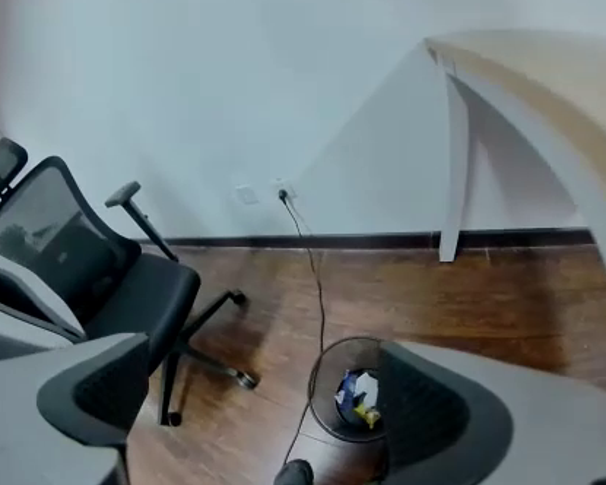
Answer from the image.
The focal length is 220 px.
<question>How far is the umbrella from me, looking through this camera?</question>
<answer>Not in this picture</answer>
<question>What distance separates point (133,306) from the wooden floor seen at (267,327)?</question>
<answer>Approximately 21 inches</answer>
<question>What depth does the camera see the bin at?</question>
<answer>Approximately 24 inches</answer>
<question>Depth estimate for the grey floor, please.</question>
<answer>Not visible</answer>
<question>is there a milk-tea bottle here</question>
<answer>Nope</answer>
